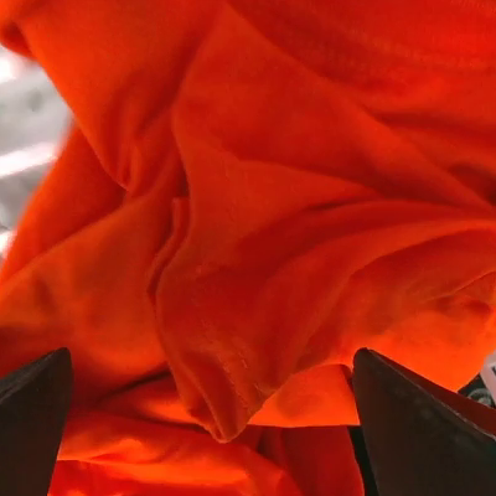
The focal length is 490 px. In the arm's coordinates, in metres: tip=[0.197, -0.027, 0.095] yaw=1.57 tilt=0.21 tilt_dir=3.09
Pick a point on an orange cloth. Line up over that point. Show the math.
Orange cloth: pixel (295, 182)
Where the gripper would land: (211, 361)
Offset right in the picture ≈ 0.023 m
Offset up in the picture ≈ 0.050 m
Picture right, in the arm's axes = (cos(yaw), sin(yaw)) = (cos(1.57), sin(1.57)) = (0.001, 1.000)
Picture up, in the arm's axes = (-sin(yaw), cos(yaw)) = (-1.000, 0.001)
Move = offset right · picture right + offset up · picture up = 0.023 · (0.001, 1.000) + 0.050 · (-1.000, 0.001) = (-0.050, 0.023) m
Goal = tip + move = (0.197, -0.027) + (-0.050, 0.023) = (0.147, -0.004) m
Distance to move = √((-0.050)² + 0.023²) = 0.055 m
Lined up already (within 0.02 m)? 0.055 ≥ 0.02, so no
